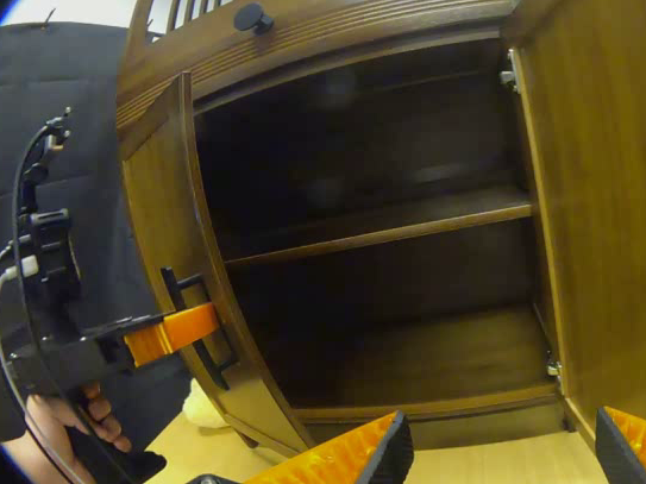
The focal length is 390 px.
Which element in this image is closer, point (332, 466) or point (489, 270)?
point (332, 466)

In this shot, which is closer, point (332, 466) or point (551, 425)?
point (332, 466)

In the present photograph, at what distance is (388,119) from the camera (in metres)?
0.64

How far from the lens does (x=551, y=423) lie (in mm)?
413

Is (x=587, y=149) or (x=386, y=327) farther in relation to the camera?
(x=386, y=327)

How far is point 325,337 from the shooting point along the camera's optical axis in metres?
0.79

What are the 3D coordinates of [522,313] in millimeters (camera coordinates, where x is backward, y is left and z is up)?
(-607, -354, -152)

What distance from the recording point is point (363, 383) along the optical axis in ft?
1.86

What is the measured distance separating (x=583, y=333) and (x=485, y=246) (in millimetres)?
394

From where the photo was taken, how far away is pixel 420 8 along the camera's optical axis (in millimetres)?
322

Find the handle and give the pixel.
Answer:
(215,372)

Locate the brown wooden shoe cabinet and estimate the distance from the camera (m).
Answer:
[330, 12], 0.360 m

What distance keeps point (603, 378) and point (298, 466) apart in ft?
0.88

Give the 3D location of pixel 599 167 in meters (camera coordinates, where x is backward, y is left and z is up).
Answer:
(-0.179, -0.161, 0.055)

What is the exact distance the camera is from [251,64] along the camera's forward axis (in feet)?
1.32

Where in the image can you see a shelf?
(378, 225)

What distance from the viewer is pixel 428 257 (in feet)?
2.27

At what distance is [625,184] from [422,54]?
0.30 m

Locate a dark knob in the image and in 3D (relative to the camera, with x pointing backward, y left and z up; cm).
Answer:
[252,19], at (-36.4, 11.4, 27.1)

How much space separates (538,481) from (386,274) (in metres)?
0.50

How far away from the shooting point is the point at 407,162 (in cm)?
64.4
